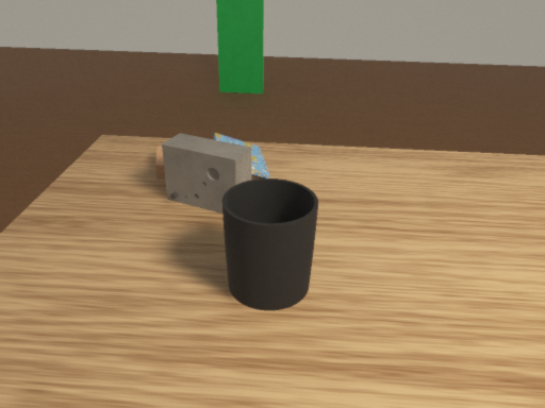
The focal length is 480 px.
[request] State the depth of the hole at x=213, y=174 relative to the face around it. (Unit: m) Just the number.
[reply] 0.004
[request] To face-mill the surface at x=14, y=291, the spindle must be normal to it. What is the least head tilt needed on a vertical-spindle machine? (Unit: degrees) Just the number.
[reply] 0
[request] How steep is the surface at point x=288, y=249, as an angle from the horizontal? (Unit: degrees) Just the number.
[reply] 89
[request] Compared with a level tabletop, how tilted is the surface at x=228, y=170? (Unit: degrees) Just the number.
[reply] 90
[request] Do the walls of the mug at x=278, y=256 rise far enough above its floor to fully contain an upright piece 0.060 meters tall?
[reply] Yes
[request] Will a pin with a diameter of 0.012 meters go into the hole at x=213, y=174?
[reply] Yes
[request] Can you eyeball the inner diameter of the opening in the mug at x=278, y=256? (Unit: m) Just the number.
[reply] 0.090
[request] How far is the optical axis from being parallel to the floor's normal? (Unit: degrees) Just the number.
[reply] 60
